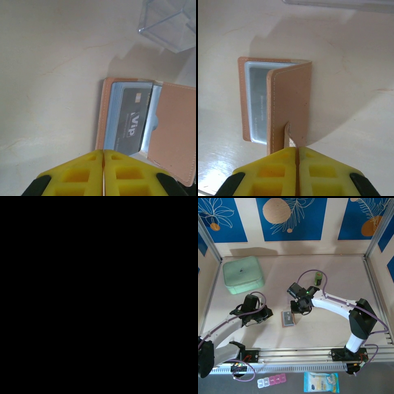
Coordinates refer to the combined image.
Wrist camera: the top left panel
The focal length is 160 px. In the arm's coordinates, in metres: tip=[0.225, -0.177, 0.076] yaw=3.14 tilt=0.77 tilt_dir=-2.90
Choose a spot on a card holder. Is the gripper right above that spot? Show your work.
Card holder: pixel (174, 126)
Spot straight below the gripper: (54, 125)
Offset right in the picture ~ 0.113 m
Offset up in the picture ~ -0.022 m
Picture right, in the arm's axes = (cos(yaw), sin(yaw)) = (cos(3.14), sin(3.14)) = (-1.000, 0.002)
Picture up, in the arm's axes = (-sin(yaw), cos(yaw)) = (-0.002, -1.000)
Move = offset right * picture right + offset up * picture up = 0.113 * (-1.000, 0.002) + (-0.022) * (-0.002, -1.000) = (-0.113, 0.022) m
Goal = tip + move = (0.225, -0.177) + (-0.113, 0.022) = (0.112, -0.155) m
Distance to move = sqrt((-0.113)**2 + 0.022**2) = 0.115 m
Lined up (within 0.02 m)? 0.115 >= 0.02, so no
